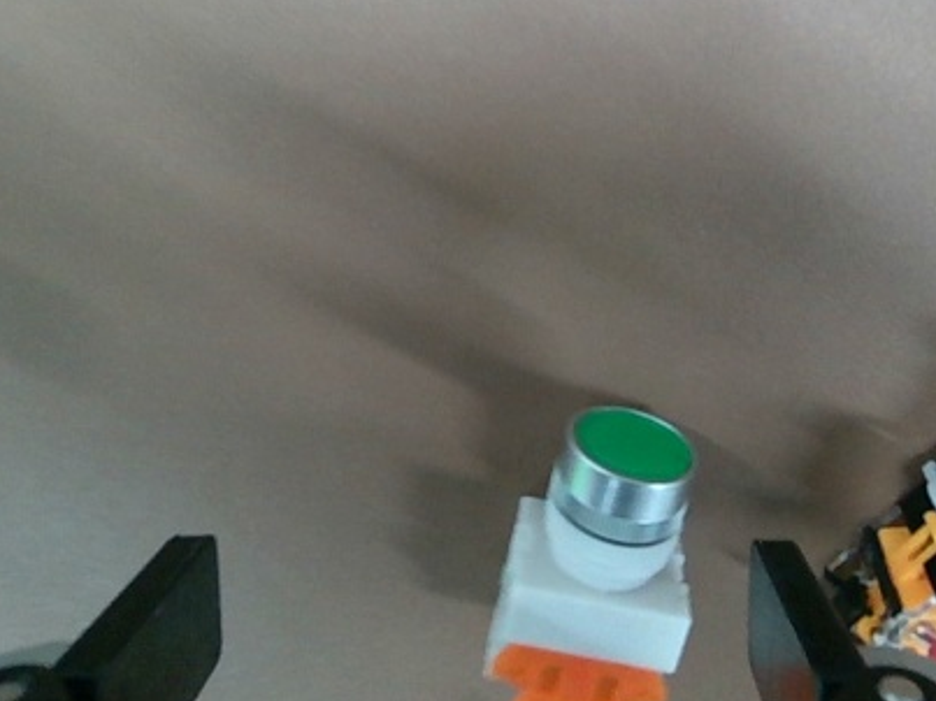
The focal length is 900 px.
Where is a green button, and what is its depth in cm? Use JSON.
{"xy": [625, 442], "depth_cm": 18.5}
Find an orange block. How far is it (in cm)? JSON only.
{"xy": [586, 695], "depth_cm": 18.9}
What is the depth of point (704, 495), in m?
0.20
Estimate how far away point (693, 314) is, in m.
0.19
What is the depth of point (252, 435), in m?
0.20
